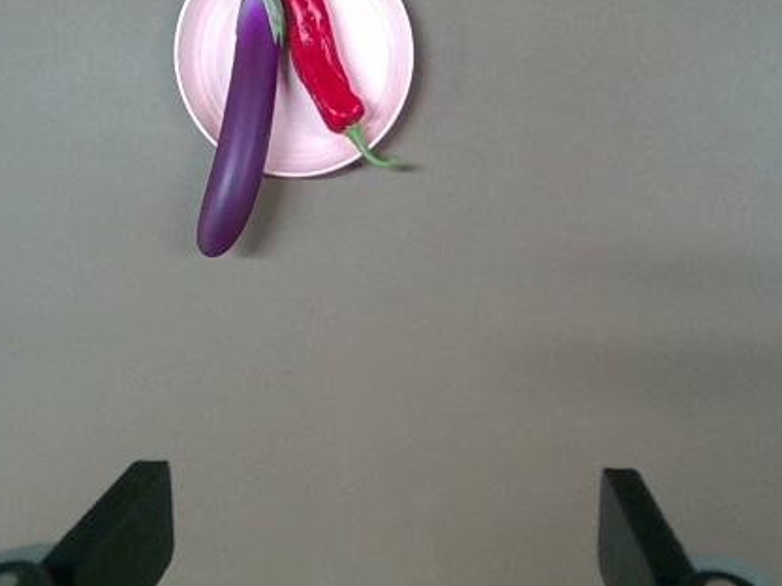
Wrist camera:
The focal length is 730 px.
> gripper to the purple eggplant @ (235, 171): go left or go right? Answer in a sentence.
I'm going with left.
> How far forward must the end effector still travel before its fingertips draw level with the purple eggplant? Roughly is fine. Tell me briefly.
Looks like 16 in.
> Please report the up or down distance, in the wrist camera image, between the gripper's pointing line and the purple eggplant. Roughly is fine. Tell me briefly.
About 3 in up.
